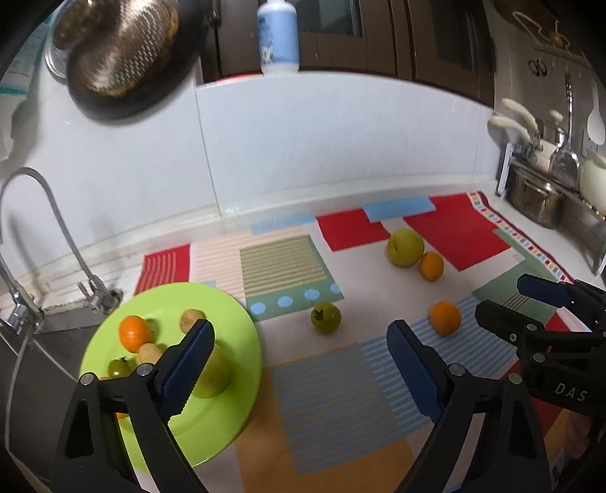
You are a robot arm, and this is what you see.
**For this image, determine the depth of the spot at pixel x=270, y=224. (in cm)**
about 37.0 cm

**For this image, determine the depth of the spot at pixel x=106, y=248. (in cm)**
about 31.3 cm

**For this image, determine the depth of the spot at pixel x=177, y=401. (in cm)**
about 6.6 cm

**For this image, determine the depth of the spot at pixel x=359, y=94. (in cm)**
about 29.5 cm

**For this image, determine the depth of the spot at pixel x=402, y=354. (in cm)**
about 9.0 cm

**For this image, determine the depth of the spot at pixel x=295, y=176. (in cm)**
about 35.8 cm

